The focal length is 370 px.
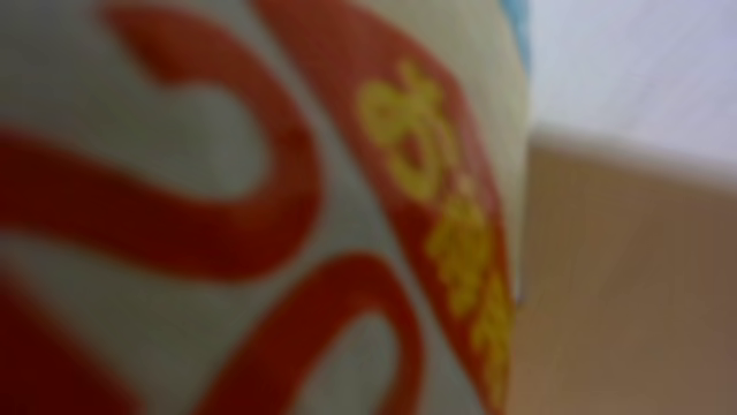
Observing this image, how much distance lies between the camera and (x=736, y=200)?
1.417 ft
